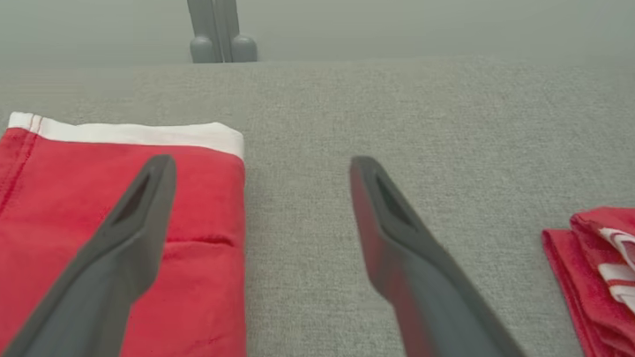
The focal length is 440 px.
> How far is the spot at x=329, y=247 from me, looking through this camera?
approximately 10.2 inches
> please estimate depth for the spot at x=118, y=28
approximately 25.7 inches
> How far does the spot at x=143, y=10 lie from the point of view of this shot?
approximately 24.9 inches
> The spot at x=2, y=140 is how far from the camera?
approximately 8.8 inches
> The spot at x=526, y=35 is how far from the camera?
approximately 27.2 inches
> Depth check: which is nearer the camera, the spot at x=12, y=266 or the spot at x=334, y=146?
the spot at x=12, y=266
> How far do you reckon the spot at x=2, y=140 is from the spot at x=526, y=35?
approximately 27.9 inches
